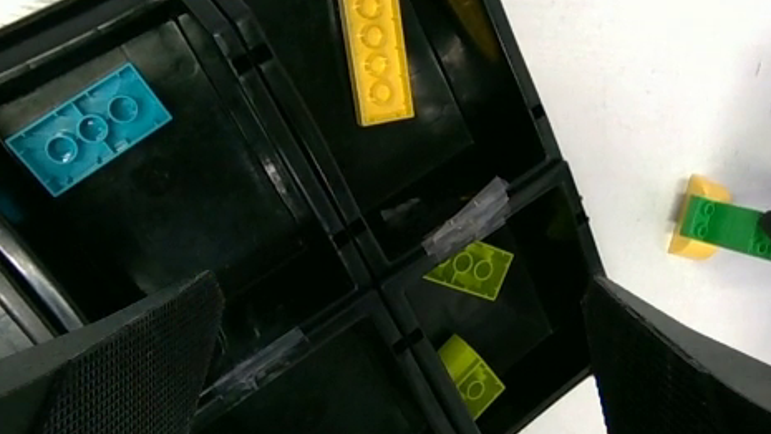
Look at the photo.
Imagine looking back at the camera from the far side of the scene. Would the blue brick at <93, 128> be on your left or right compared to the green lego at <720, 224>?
right
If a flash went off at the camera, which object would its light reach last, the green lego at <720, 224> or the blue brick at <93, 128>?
the green lego
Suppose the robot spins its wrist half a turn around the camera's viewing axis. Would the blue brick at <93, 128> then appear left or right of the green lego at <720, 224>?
right
